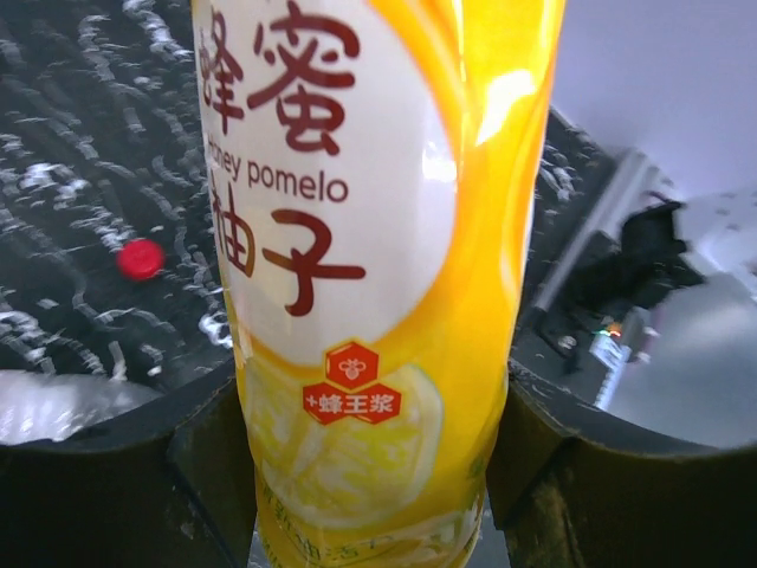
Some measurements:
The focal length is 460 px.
Operator: Is the red cap at [140, 259]'s pixel column index in the image lower than the bottle at [374, 129]'s?
1) yes
2) no
Robot: 1)
Operator: If you stood beside the camera facing the same way as the lens, which side is the red cap at [140, 259] on, left or right?
1) right
2) left
Robot: 2)
Operator: Suppose a sound pulse were emitted from the camera. Which would it hit later, the red cap at [140, 259] or the bottle at [374, 129]?
1) the red cap
2) the bottle
Robot: 1)
Operator: Starting at the camera, which would the arm touch after the shorter straight move, the bottle at [374, 129] or the red cap at [140, 259]?
1) the bottle
2) the red cap
Robot: 1)
